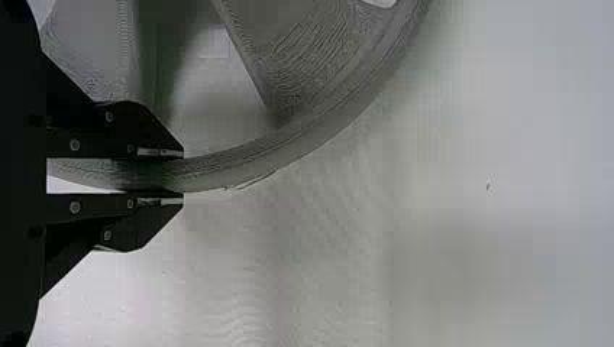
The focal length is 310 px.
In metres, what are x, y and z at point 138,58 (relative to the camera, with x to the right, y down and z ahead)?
(-0.096, -0.067, 0.174)

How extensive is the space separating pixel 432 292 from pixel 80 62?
23.4 cm

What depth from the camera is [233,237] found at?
0.182 metres

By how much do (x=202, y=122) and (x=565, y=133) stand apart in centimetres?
21.6

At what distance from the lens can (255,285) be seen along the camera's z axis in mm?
180

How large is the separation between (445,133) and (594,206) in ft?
0.321

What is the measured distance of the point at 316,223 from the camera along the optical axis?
0.183 metres

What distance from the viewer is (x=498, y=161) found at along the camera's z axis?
0.186m

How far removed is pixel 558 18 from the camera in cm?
19.3

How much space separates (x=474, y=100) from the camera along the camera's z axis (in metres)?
0.189

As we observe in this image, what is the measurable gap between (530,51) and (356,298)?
18.5 centimetres

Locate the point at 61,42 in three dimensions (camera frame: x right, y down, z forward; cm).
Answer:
(-13.3, -7.2, 16.7)

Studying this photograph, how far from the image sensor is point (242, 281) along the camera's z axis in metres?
0.180

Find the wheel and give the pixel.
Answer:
(312, 65)

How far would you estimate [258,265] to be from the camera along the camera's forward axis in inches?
7.12
